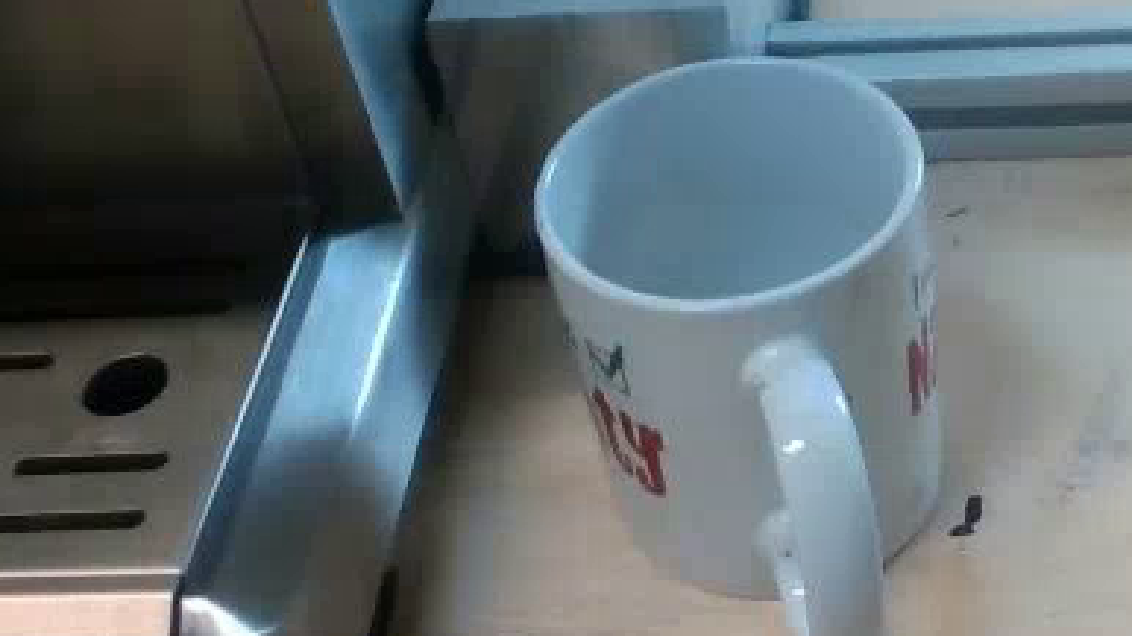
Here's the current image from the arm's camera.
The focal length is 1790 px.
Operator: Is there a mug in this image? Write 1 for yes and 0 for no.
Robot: 1
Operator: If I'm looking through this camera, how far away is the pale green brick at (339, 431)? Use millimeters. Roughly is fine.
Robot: not in view
